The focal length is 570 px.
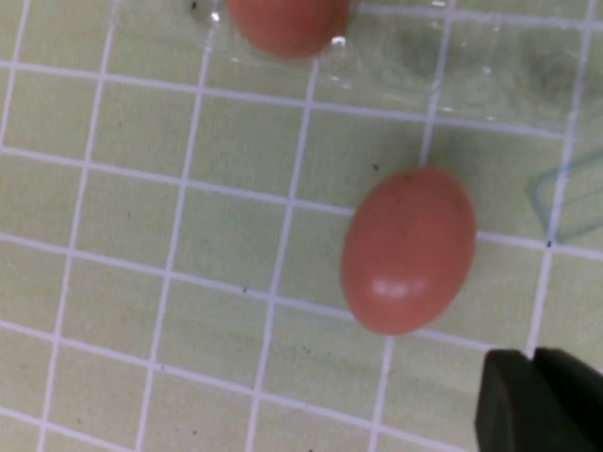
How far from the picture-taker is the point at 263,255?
24.4 cm

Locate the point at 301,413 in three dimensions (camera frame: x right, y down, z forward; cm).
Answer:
(0.1, 7.4, 24.0)

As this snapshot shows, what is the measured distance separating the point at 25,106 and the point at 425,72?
18.9cm

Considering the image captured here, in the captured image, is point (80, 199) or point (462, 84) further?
point (80, 199)

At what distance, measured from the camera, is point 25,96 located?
27.8 cm

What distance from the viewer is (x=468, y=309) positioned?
217mm

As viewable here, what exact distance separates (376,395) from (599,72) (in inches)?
5.76

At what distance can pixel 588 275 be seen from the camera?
0.673 ft

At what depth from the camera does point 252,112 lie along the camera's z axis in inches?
9.63

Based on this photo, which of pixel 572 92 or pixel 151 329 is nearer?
pixel 572 92

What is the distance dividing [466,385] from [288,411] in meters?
0.074

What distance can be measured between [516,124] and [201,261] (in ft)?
0.459

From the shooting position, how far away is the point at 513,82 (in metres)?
0.213

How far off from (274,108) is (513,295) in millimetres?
121

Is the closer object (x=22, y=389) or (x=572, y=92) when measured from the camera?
(x=572, y=92)

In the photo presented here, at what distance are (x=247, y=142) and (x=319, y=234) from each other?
5.1cm

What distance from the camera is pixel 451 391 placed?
222 millimetres

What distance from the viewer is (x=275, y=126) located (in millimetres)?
242

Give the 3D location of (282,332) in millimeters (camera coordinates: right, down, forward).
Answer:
(-7, 40, 242)

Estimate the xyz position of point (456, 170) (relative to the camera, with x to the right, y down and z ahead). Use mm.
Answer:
(60, -26, 220)

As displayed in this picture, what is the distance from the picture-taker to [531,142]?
0.211 m
